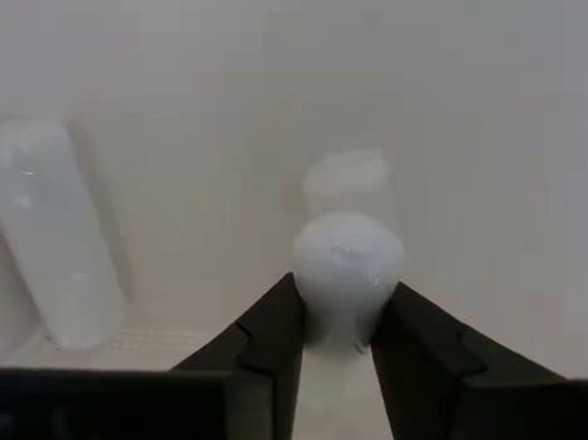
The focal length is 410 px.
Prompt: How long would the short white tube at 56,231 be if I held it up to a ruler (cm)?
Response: 7.5cm

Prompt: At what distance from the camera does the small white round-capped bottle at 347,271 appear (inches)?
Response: 3.4in

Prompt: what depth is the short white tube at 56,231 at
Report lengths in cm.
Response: 12.1cm

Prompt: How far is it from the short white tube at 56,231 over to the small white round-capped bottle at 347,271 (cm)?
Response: 8.8cm

